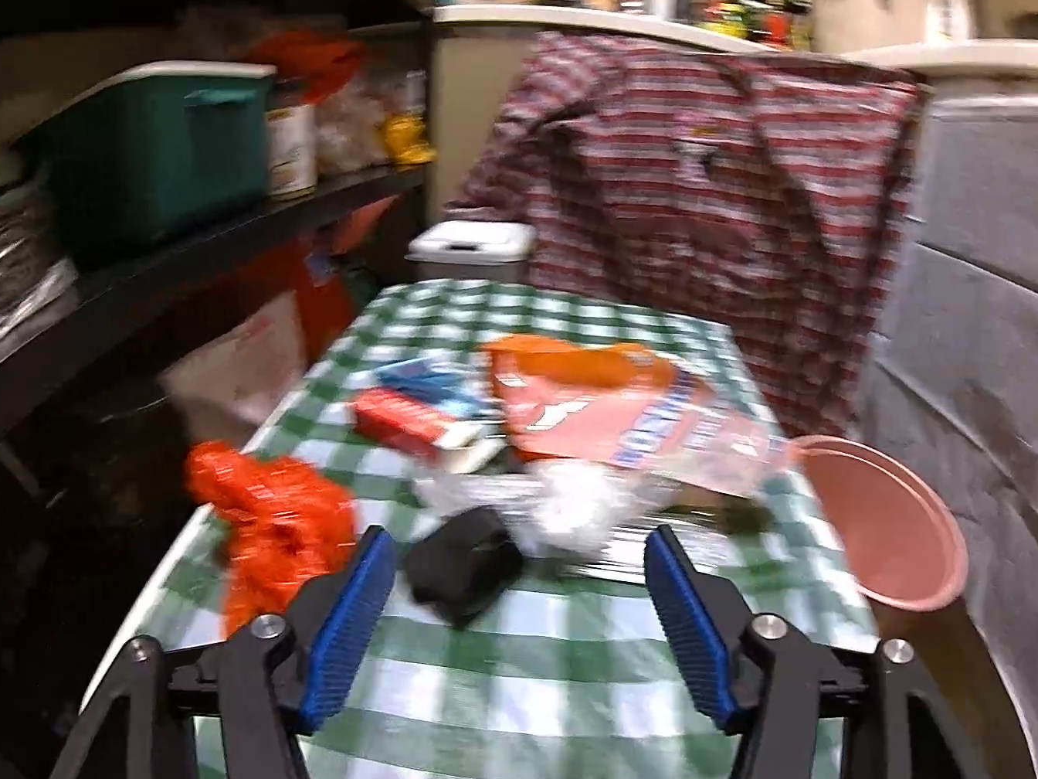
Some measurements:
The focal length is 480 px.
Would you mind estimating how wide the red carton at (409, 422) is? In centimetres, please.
The red carton at (409, 422): about 4.1 centimetres.

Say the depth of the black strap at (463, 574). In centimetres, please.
Its depth is about 22.5 centimetres.

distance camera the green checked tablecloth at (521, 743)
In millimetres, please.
182 millimetres.

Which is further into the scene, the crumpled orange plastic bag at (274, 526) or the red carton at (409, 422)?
The red carton, by depth.

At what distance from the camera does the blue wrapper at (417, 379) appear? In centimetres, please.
39.7 centimetres or so.

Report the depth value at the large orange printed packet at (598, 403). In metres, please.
Looks like 0.371 metres.

